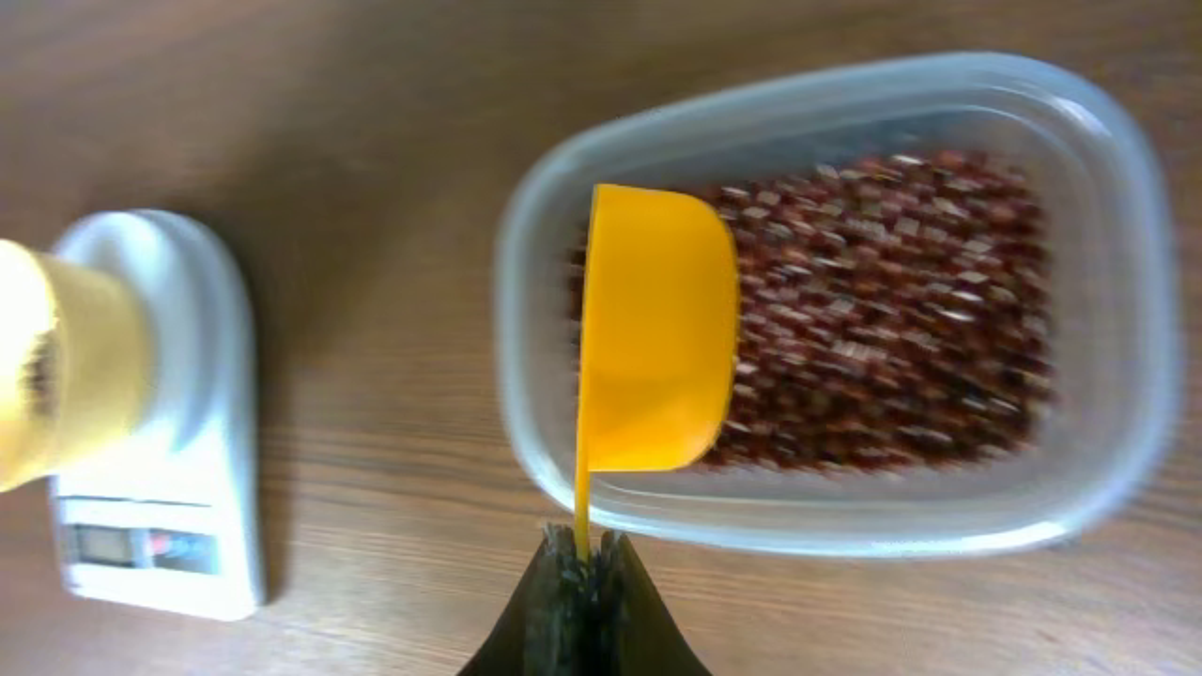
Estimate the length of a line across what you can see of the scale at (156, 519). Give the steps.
Actual size ≈ 21.9 cm
Edge pixels: (145, 210), (159, 606)
Size in pixels = √((159 − 145)² + (606 − 210)²) = 396 px
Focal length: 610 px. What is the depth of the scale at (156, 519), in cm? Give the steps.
Distance = focal length × actual size ÷ size in pixels = 610 × 21.9 ÷ 396 = 33.7 cm
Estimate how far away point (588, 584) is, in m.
0.075
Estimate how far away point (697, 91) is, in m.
0.244
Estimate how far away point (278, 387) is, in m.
0.327
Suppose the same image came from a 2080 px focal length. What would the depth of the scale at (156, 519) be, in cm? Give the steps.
Distance = focal length × actual size ÷ size in pixels = 2080 × 21.9 ÷ 396 = 115.0 cm
